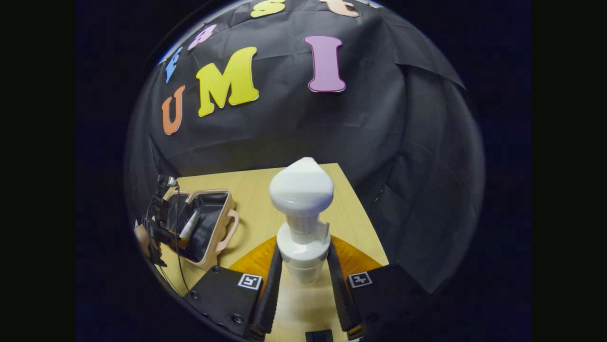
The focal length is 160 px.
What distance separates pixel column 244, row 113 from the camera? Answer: 61.3 centimeters
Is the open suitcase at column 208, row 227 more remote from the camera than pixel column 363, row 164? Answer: no
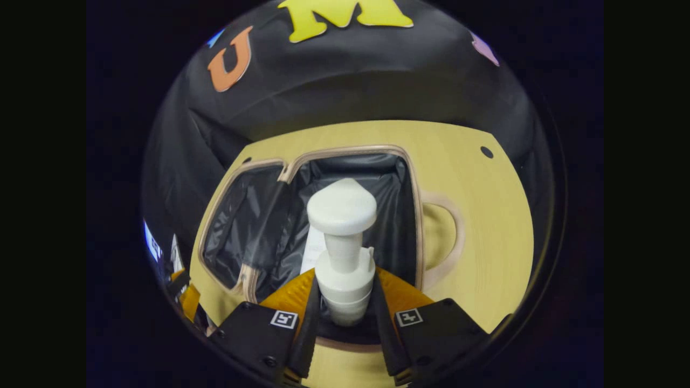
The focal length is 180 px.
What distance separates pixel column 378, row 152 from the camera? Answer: 32.1 centimeters
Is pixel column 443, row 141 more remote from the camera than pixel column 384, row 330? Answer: yes
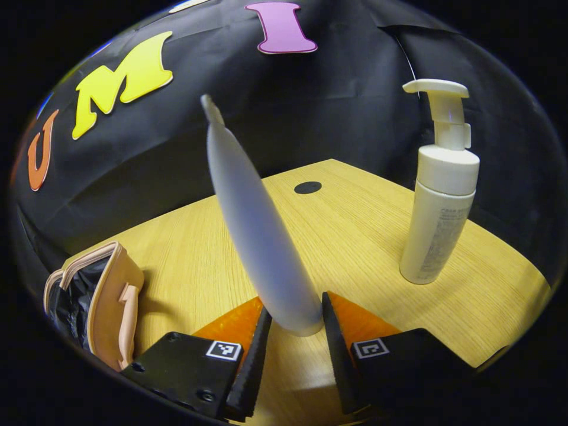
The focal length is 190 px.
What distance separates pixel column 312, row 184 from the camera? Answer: 35.7 centimeters
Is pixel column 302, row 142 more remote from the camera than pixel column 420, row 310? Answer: yes
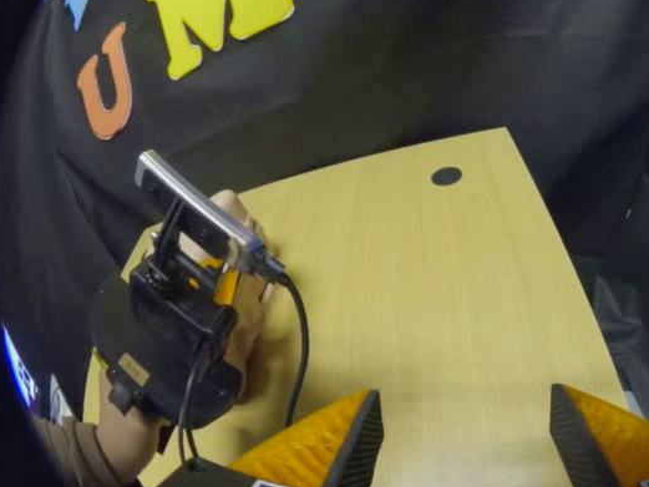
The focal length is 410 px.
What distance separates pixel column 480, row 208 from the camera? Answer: 61.8 centimeters
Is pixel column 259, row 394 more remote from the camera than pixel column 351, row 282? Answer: no
